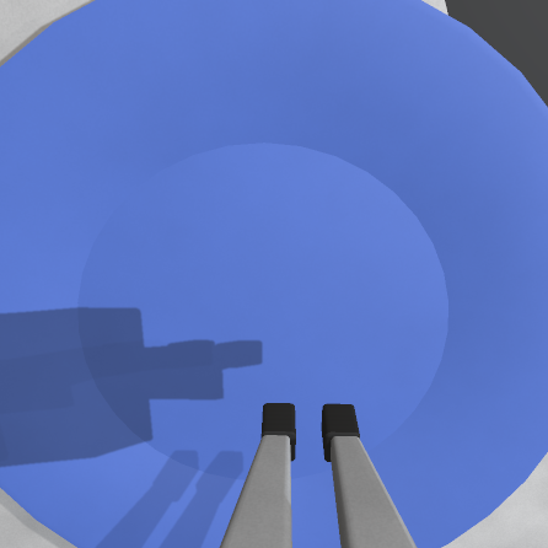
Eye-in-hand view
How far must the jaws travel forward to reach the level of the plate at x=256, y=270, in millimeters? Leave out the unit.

54

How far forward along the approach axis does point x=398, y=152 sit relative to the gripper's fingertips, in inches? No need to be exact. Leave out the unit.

2

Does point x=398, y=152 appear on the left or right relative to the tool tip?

right

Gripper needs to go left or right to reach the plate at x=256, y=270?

left

